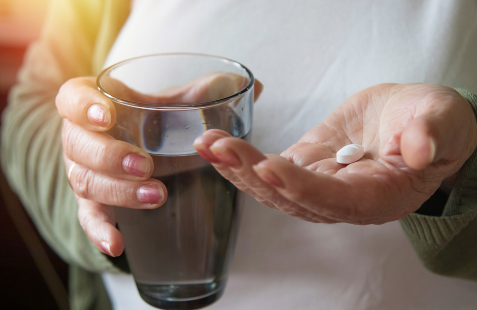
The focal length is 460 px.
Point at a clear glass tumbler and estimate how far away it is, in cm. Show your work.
Location: (192, 185)
Opposite edges: (177, 53), (183, 307)
Span in the image = sqrt((183 - 177)^2 + (307 - 53)^2) = 254 px
Actual span: about 13.3 cm
Distance = focal length * actual span / span in the image = 460 * 13.3 / 254 = 24.1 cm
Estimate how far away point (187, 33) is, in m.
0.316
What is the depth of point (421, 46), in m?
0.286
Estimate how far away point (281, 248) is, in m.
0.293
